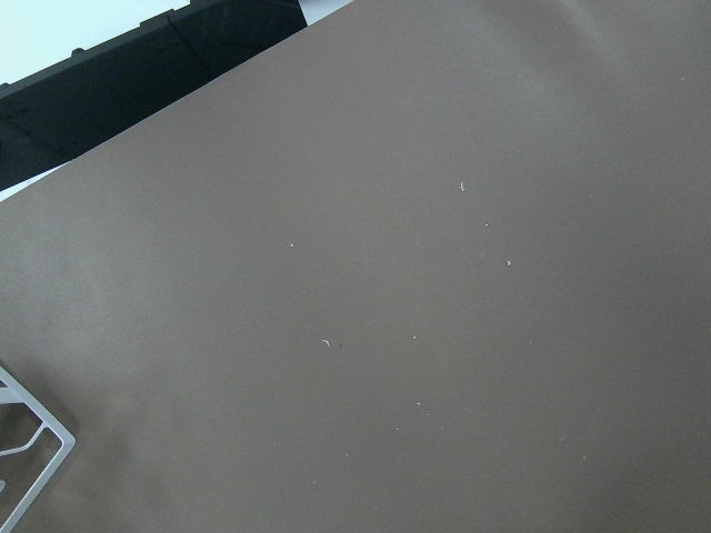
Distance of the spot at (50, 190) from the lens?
Approx. 0.477m.
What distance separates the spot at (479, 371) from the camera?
Approx. 0.386m.
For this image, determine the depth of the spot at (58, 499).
Approx. 0.418m.
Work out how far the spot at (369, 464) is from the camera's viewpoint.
Approx. 0.386m.
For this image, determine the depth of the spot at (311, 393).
Approx. 0.403m.
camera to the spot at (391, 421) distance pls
Approx. 0.389m.
